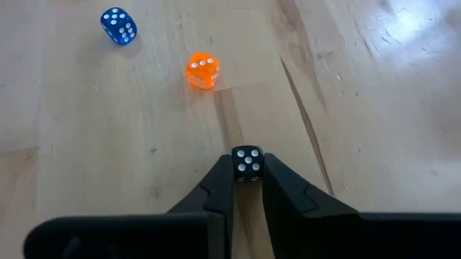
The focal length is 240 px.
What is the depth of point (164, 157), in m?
0.113
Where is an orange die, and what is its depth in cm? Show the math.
Pixel: (202, 71)
Edges: (198, 86), (207, 53)
Apparent span = √((207 - 198)² + (86 - 53)²) = 34 px
True span ≈ 1.8 cm
Depth = focal length × true span / apparent span = 240 × 1.8 / 34 = 12.7 cm
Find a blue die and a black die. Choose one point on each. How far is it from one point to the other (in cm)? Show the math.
Blue die: pixel (117, 22), depth ≈ 12.5 cm
Black die: pixel (247, 154), depth ≈ 10.7 cm
Gap in the image plane ≈ 9.6 cm
Depth gap = 12.5 - 10.7 = 1.8 cm
Straight-line distance = √(gap in the image plane² + depth gap²) = √(9.6² + 1.8²) = 9.8 cm
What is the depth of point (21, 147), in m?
0.111
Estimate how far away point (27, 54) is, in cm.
13.1
